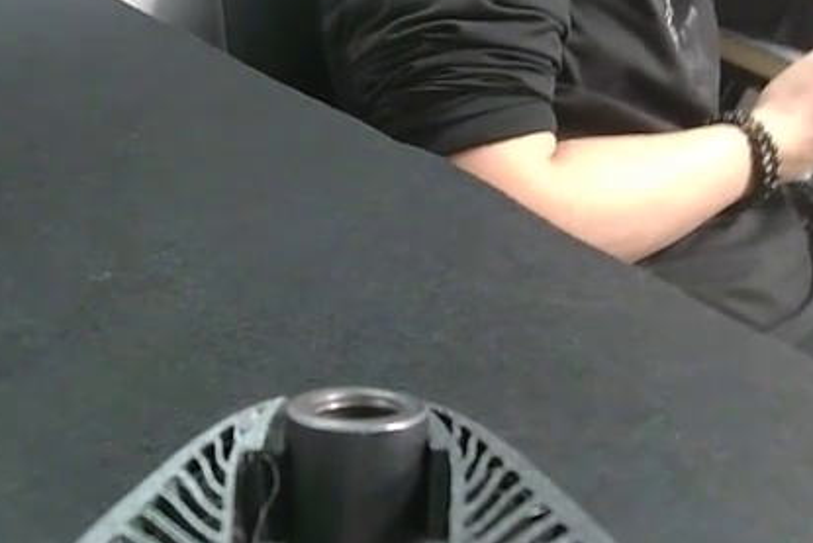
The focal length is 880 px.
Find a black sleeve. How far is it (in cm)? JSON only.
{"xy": [349, 536], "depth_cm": 11.8}
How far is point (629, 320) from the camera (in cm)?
37.1
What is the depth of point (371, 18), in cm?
50.2
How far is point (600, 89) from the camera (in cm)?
59.8
